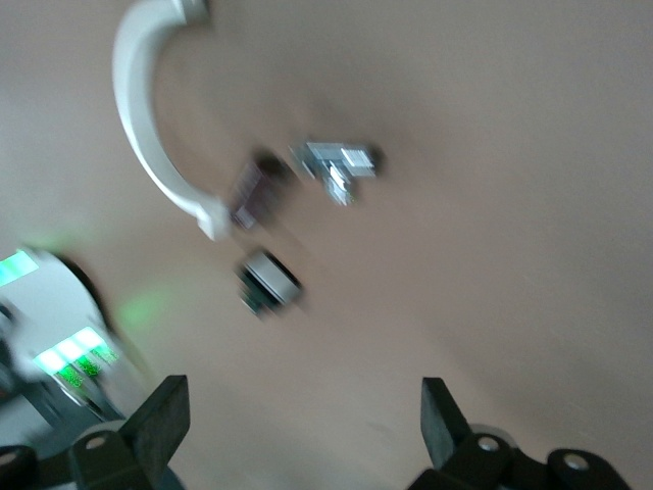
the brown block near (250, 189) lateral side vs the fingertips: Left
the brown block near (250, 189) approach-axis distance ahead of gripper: 0.15 m
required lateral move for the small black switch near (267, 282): Left
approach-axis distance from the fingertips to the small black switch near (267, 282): 0.18 m
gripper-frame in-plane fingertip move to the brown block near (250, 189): 0.05 m left; 0.10 m up
